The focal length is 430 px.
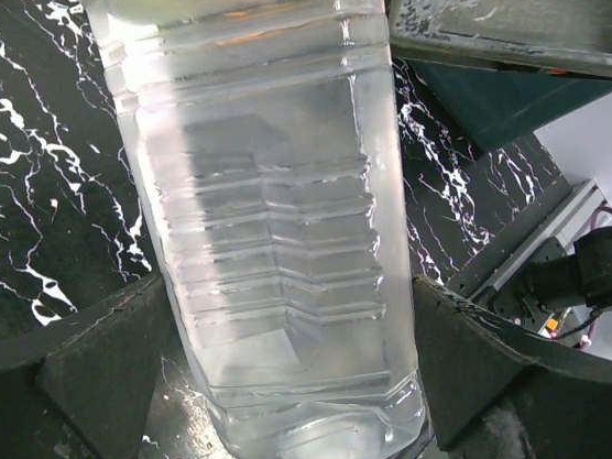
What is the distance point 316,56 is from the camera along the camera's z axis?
11.2 centimetres

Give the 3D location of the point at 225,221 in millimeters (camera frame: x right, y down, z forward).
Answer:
(-23, -2, 124)

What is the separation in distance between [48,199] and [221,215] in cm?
27.4

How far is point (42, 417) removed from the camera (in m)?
0.072

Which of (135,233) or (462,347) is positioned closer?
(462,347)

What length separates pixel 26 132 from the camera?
338 mm

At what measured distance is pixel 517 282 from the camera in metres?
0.560

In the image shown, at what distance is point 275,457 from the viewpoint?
13.3 cm

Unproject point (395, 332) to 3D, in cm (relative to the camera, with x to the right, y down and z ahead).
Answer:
(2.7, 3.1, 12.9)

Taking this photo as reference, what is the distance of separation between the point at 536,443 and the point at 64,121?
396 mm

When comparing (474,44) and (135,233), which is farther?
(135,233)

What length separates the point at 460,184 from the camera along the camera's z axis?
0.584m

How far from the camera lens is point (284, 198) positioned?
0.399 feet

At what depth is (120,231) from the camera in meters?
0.349

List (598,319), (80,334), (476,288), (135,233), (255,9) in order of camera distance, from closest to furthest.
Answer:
(80,334), (255,9), (135,233), (476,288), (598,319)

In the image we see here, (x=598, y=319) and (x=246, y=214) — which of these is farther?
(x=598, y=319)

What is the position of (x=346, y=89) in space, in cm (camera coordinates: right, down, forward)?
(1.1, -3.7, 11.4)

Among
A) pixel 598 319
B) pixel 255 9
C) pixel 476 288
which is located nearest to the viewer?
pixel 255 9

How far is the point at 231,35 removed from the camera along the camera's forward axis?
0.361 feet

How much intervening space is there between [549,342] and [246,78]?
0.307 feet

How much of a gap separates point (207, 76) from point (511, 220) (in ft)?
1.950

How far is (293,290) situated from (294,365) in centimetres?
2.4

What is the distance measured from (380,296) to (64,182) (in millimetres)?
310
